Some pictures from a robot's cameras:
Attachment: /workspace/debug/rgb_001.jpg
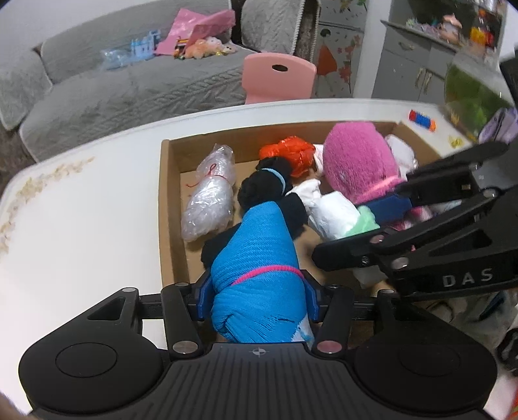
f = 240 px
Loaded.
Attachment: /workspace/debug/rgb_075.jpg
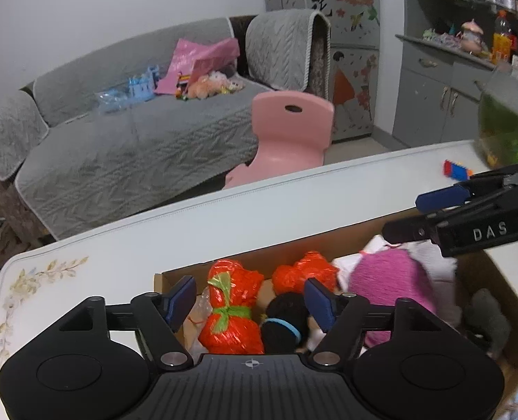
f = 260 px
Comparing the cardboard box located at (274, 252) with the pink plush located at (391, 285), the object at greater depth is the cardboard box.
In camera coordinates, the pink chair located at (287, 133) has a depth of 79.5 centimeters.
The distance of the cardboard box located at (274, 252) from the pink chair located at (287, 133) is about 63.9 centimeters.
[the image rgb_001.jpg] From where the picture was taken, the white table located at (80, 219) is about 21.7 centimeters away.
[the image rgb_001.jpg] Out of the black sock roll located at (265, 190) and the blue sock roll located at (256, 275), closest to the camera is the blue sock roll.
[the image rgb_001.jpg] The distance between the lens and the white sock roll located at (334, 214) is 14.7 centimeters.
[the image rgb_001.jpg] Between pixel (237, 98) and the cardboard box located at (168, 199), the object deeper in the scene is pixel (237, 98).
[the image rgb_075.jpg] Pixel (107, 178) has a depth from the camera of 83.2 centimeters.
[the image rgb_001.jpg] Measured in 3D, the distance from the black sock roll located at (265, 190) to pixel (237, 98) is 89.2 centimeters.
